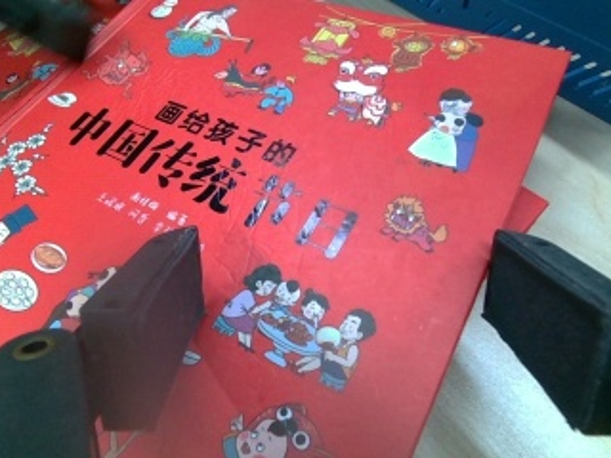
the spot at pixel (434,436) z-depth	11.8 centimeters.
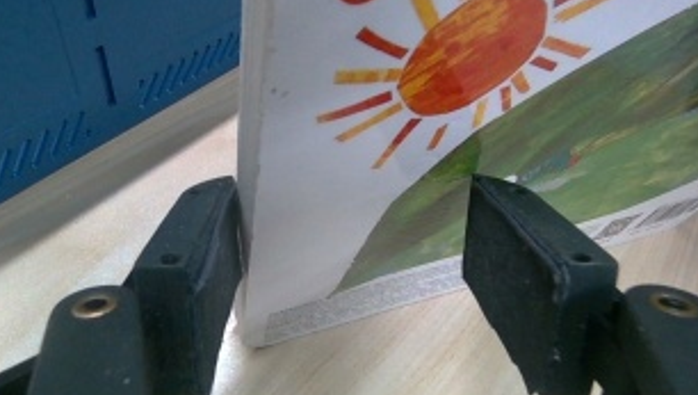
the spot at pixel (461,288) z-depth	17.4 centimeters.
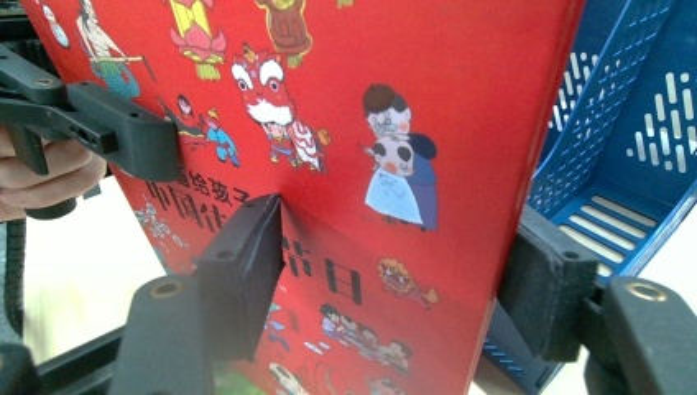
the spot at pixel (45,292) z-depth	32.7 centimeters.
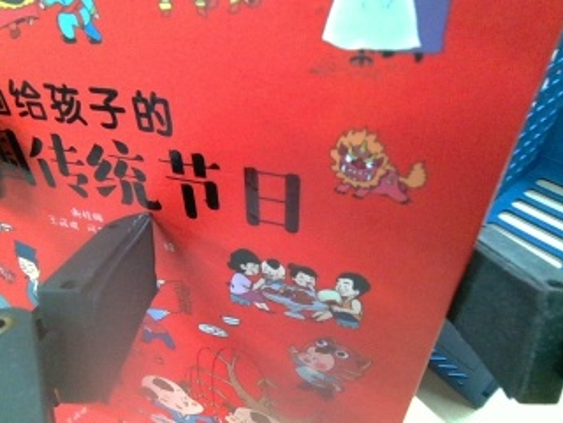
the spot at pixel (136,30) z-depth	6.4 centimeters.
